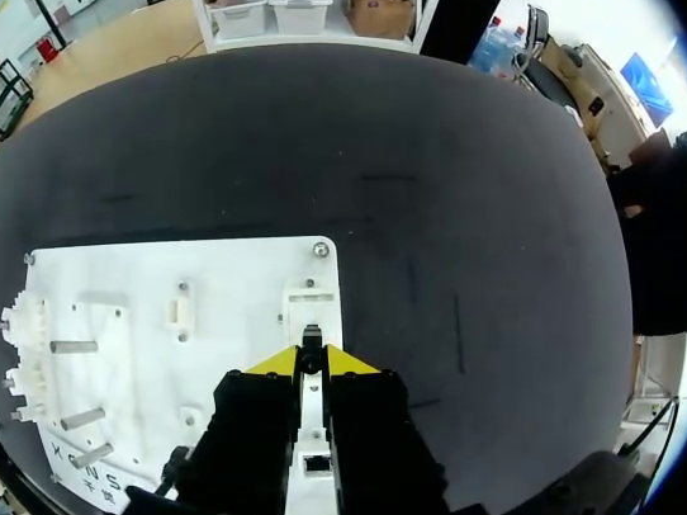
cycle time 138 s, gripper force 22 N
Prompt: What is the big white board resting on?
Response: a dark tabletop

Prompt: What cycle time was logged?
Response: The logged cycle time is 138 s.

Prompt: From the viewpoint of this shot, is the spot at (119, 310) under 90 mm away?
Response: No.

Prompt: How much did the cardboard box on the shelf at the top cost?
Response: I can't tell its cost from a photo.

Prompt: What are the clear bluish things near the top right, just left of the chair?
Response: plastic bottles

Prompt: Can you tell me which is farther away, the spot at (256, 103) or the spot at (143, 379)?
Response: The spot at (256, 103).

